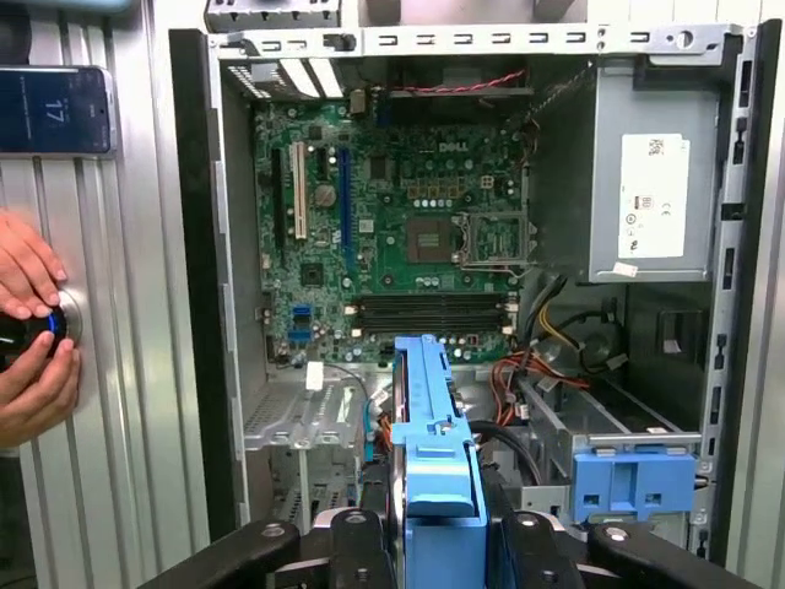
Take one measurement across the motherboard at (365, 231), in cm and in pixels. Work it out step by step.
Real size ≈ 24.4 cm
Opposite edges: (260, 231), (528, 231)
Size in pixels = 528 - 260 = 268 px
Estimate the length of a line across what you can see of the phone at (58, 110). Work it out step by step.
Real size ≈ 7.7 cm
Opposite edges: (58, 66), (58, 155)
Size in pixels = 155 - 66 = 89 px
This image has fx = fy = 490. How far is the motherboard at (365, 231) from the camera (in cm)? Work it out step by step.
Distance = focal length × real size / size in pixels = 490 × 24.4 / 268 = 44.6 cm
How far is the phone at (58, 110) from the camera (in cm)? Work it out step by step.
Distance = focal length × real size / size in pixels = 490 × 7.7 / 89 = 42.4 cm
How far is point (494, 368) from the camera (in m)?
0.46
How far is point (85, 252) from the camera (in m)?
0.47
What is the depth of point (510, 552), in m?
0.10
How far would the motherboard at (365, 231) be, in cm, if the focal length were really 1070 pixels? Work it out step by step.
Distance = focal length × real size / size in pixels = 1070 × 24.4 / 268 = 97.4 cm
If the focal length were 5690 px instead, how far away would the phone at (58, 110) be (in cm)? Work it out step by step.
Distance = focal length × real size / size in pixels = 5690 × 7.7 / 89 = 492.3 cm
